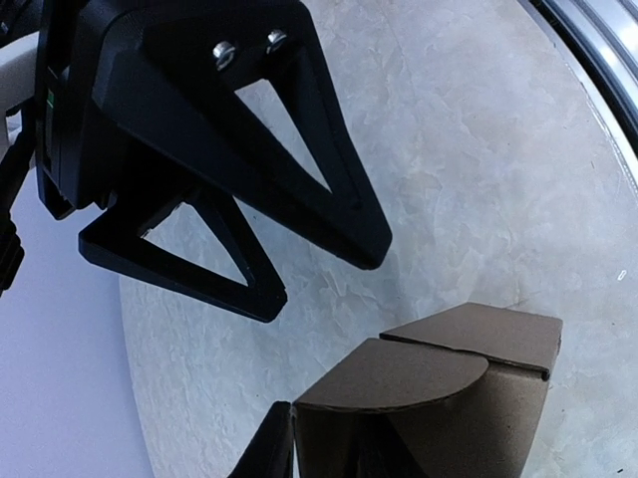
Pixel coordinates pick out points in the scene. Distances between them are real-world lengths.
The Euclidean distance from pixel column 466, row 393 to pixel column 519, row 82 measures 7.3 inches.
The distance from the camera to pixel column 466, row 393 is 3.7 inches.
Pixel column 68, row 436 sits 16.4 inches from the camera.
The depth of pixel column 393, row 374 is 4.0 inches.
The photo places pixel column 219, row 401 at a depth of 13.8 inches.
